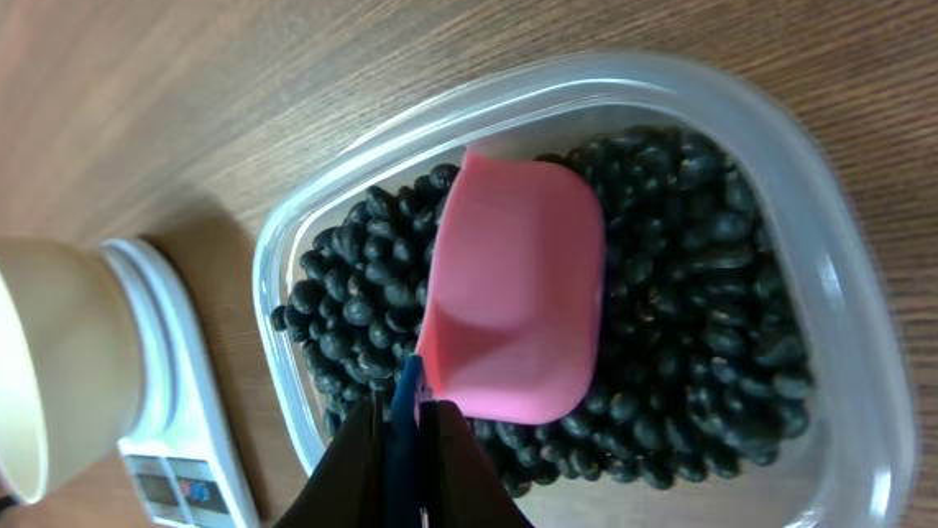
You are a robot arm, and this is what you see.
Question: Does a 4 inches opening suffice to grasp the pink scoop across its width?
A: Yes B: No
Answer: A

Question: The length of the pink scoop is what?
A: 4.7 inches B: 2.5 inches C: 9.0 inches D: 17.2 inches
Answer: B

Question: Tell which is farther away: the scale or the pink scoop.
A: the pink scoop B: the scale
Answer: B

